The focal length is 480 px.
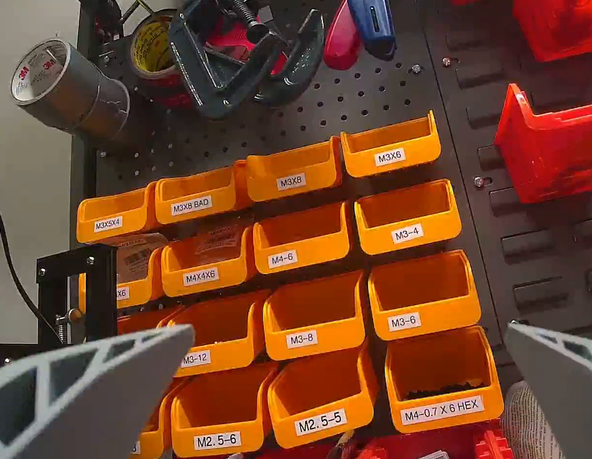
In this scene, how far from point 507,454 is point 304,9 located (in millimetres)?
547

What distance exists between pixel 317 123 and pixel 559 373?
496mm

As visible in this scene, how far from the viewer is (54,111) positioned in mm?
511

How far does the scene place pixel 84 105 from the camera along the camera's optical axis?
531 millimetres

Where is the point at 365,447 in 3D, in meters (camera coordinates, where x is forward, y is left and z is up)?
(0.396, -0.057, -0.185)

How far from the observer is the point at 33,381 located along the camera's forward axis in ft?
0.260

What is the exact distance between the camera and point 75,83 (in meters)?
0.510

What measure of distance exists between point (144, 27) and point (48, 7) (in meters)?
0.541

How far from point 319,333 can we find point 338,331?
1.7cm

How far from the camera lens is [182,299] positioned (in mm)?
527

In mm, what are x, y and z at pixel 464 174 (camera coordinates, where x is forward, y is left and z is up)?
(490, -179, 57)

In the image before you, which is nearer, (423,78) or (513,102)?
(513,102)

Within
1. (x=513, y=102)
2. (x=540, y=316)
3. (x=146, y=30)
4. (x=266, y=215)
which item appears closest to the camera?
(x=513, y=102)

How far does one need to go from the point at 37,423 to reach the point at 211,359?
39.1 cm

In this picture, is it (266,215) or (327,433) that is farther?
(266,215)

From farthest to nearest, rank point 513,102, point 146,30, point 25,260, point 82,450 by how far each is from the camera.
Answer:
point 25,260 > point 146,30 > point 513,102 > point 82,450

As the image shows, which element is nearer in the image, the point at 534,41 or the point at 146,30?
the point at 534,41

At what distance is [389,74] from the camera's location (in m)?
0.542

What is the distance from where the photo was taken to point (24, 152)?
2.821 feet

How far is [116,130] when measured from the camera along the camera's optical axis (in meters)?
0.580

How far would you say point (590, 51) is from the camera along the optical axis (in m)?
0.458

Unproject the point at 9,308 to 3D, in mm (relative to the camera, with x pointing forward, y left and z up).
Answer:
(797, 486, -135)

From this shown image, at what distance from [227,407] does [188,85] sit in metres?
0.312
